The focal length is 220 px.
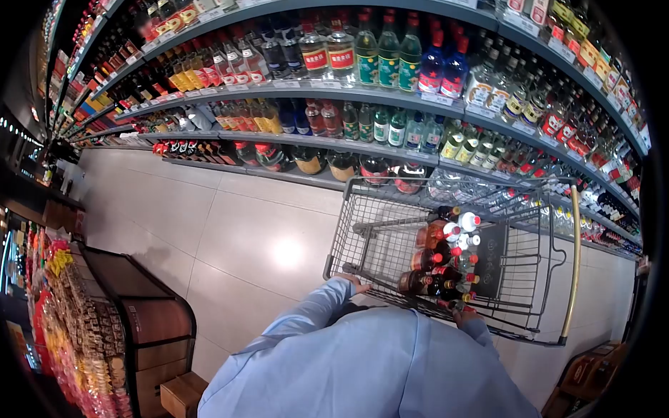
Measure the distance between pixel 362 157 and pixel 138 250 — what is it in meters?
2.174

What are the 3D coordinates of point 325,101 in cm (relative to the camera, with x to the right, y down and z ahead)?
(-3.1, -43.3, 81.0)

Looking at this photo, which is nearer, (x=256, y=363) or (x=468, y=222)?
(x=256, y=363)

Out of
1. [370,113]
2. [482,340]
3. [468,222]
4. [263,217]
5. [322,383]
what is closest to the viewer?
[322,383]

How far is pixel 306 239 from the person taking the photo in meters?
1.411

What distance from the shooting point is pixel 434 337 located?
0.235 metres

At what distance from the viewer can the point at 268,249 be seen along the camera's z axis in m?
1.423

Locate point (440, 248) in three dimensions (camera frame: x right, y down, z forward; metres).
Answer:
(0.395, 0.147, 0.738)

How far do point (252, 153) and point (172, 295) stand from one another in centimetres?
127.2

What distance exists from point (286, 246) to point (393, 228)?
759 mm

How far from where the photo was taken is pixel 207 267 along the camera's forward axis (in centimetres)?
141.3

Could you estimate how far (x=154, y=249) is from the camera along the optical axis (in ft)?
4.736

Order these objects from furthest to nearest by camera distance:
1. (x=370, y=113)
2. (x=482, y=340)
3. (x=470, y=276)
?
1. (x=370, y=113)
2. (x=470, y=276)
3. (x=482, y=340)

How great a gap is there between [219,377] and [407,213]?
0.896 m

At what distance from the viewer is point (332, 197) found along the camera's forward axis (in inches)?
56.93

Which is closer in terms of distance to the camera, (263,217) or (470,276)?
(470,276)

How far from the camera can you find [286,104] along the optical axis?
0.843 m

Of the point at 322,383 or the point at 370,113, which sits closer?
the point at 322,383

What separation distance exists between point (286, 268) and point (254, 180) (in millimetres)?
674

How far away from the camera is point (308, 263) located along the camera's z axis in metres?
1.390

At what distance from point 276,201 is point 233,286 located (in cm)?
67.4

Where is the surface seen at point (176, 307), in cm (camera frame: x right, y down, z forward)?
(-113.7, 72.8, 118.3)

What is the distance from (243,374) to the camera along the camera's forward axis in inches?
6.12
